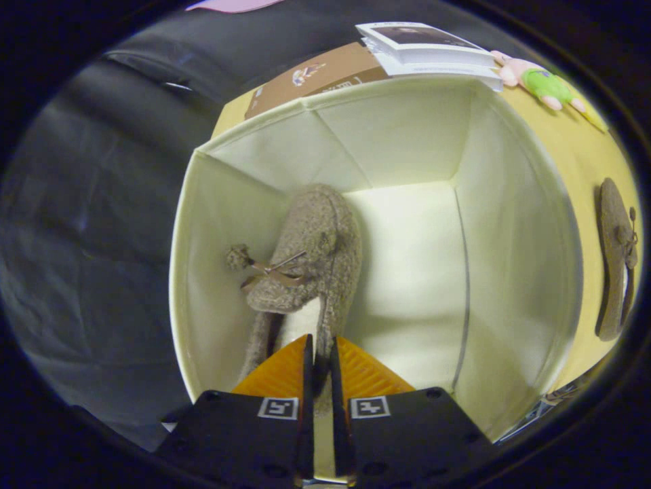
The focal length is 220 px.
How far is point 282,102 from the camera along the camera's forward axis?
0.302m

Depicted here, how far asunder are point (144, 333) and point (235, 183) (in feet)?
1.806

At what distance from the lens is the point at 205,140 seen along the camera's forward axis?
61.4 cm

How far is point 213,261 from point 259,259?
5.5 centimetres

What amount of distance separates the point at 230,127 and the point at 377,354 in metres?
0.618

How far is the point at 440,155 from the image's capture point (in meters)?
0.159

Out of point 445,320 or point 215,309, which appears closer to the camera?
point 215,309

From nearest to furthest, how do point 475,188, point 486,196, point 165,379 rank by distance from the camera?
point 486,196 → point 475,188 → point 165,379

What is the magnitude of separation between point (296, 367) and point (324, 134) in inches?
6.53

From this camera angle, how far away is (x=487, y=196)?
12.4cm

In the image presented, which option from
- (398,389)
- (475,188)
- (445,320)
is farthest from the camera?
(445,320)

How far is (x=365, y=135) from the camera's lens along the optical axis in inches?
5.46

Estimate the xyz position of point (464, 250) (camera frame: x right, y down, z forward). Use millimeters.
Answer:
(142, 5, 196)

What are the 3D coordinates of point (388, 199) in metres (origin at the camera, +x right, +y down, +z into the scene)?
(0.071, -0.058, 0.238)

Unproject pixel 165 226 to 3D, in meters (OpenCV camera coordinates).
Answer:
(-0.458, -0.064, 0.516)

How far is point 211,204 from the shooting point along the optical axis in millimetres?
161

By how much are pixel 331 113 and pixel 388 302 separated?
0.660 ft

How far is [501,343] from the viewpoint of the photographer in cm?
9.6

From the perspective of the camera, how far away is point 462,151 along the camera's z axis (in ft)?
0.478

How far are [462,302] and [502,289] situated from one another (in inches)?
3.42

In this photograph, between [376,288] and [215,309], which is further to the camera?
[376,288]

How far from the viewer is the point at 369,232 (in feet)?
0.794

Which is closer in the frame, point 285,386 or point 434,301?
point 285,386
